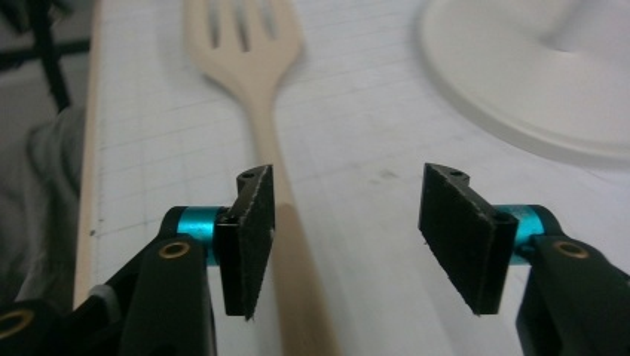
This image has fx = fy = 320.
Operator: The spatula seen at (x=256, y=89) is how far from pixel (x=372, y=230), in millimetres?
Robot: 122 millimetres
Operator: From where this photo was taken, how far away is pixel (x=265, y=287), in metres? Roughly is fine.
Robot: 0.15 metres
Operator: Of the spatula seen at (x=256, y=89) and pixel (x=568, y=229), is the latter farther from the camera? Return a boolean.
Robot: false
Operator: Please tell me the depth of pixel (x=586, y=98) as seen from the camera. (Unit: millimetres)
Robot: 208 millimetres
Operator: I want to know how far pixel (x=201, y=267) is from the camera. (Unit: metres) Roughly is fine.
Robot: 0.06 metres
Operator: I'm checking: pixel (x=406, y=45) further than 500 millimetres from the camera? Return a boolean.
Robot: false
